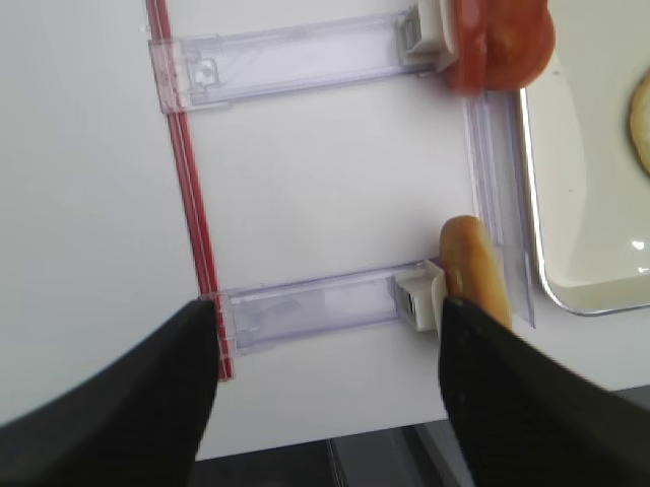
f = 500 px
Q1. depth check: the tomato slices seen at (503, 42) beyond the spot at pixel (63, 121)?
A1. Nope.

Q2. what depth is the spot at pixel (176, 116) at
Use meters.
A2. 0.276 meters.

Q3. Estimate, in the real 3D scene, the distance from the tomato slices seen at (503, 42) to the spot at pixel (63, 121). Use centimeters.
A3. 23.2 centimeters.

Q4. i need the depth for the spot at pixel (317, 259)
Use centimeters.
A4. 29.1 centimeters.

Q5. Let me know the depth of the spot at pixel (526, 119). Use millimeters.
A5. 265 millimeters.

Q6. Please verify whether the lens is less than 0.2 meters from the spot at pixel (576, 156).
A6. Nope.

